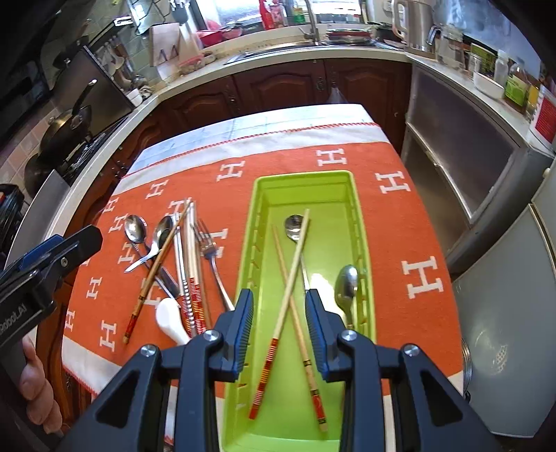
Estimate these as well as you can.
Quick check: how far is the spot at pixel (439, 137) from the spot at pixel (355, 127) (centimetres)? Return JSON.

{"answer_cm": 44.9}

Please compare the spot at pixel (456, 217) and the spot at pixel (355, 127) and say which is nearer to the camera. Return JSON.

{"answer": "spot at pixel (355, 127)"}

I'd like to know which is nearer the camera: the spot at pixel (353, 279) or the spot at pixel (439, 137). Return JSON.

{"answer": "spot at pixel (353, 279)"}

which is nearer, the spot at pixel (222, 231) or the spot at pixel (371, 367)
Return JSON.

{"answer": "spot at pixel (371, 367)"}

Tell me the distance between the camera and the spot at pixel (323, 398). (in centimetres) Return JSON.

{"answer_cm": 15.5}

